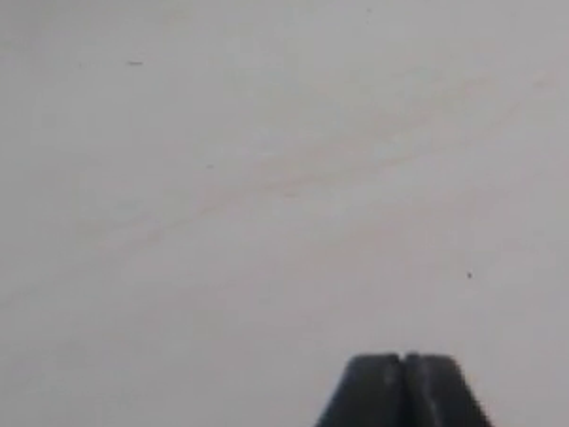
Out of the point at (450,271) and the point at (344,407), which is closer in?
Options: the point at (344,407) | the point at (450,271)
the point at (344,407)
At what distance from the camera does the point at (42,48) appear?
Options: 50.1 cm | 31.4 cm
31.4 cm
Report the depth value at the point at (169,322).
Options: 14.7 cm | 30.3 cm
30.3 cm
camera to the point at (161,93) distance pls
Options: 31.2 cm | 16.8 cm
31.2 cm
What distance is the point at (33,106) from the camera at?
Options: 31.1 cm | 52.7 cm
31.1 cm
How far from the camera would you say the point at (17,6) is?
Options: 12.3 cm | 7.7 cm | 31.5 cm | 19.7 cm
31.5 cm
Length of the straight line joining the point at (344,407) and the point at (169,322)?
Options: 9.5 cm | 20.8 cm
20.8 cm
